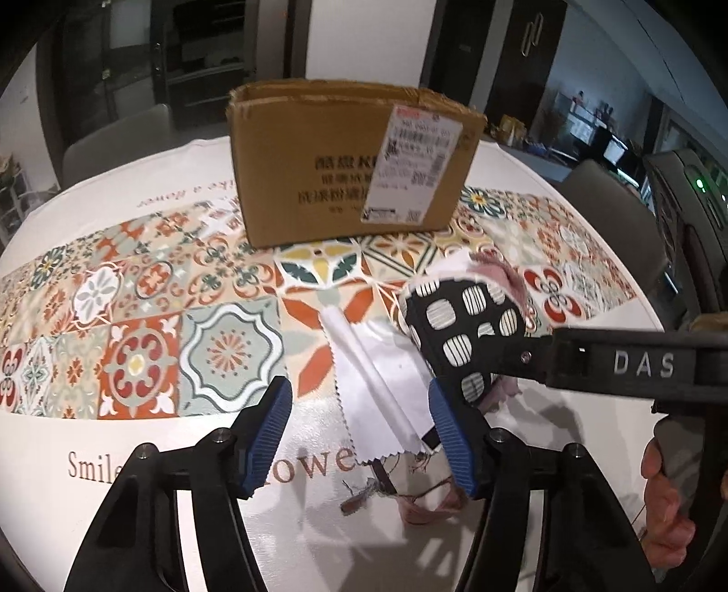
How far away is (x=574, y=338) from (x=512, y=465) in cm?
4.0

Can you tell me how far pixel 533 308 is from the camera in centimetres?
27.1

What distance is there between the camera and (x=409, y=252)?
0.30 metres

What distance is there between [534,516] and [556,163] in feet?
10.26

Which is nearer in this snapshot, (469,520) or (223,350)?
(469,520)

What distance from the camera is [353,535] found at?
5.37 inches

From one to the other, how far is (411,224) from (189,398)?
27.7 centimetres

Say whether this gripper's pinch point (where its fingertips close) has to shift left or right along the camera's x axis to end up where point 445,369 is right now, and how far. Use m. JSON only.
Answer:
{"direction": "right", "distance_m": 0.051}

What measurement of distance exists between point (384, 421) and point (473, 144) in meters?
0.27

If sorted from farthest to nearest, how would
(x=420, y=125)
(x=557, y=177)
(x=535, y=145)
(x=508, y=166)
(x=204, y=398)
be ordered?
(x=557, y=177) > (x=535, y=145) > (x=508, y=166) > (x=420, y=125) > (x=204, y=398)

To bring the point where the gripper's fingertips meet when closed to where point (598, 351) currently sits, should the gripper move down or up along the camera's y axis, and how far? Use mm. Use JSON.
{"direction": "up", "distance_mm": 23}

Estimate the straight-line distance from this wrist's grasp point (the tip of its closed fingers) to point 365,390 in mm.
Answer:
68

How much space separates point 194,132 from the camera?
7.291ft

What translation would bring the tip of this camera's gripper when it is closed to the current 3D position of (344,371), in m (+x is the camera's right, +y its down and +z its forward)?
(-0.012, 0.011, 0.075)

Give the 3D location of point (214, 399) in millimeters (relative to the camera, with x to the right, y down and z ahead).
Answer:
(-108, 66, 179)

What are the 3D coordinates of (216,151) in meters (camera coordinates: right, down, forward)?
(-0.283, -0.311, 0.432)

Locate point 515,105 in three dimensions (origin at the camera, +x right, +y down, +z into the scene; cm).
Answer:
(149.2, -197.3, 184.9)

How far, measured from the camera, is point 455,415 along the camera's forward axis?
88mm

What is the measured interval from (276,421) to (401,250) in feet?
0.78

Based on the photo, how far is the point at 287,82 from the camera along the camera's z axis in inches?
9.51

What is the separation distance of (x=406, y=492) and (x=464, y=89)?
10.582 feet

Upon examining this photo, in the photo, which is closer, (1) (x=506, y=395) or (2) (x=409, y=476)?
(2) (x=409, y=476)

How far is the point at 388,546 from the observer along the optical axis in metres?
0.13

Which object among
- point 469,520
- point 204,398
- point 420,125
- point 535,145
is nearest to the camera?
point 469,520

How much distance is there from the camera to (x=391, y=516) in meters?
0.15

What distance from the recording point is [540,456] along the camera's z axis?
0.07 m

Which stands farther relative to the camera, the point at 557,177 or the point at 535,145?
the point at 557,177
